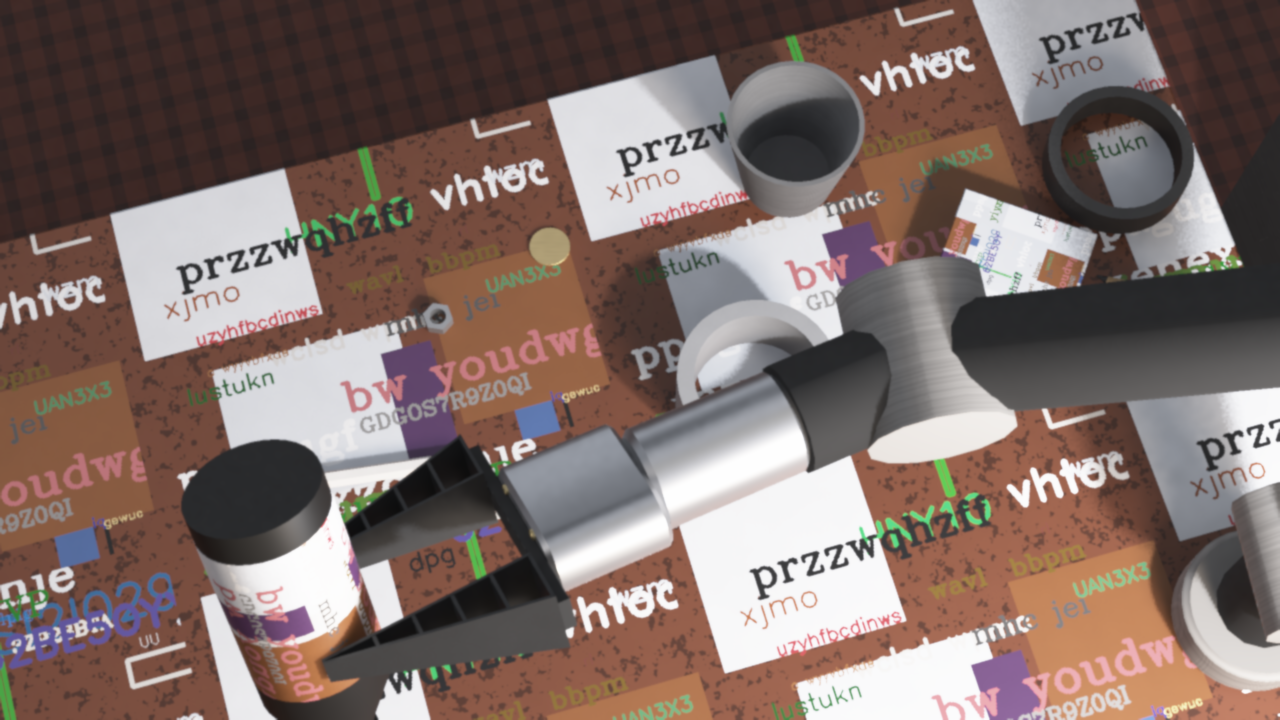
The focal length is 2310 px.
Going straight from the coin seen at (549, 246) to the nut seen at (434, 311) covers 0.3 ft.
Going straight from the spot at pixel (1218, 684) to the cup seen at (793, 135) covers 1.4 ft.
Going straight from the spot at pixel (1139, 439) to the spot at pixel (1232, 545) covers 0.3 ft.
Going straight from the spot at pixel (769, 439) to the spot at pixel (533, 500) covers 0.4 ft.
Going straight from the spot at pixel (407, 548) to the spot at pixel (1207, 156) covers 4.5 ft.
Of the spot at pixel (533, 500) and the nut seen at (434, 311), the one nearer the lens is the spot at pixel (533, 500).
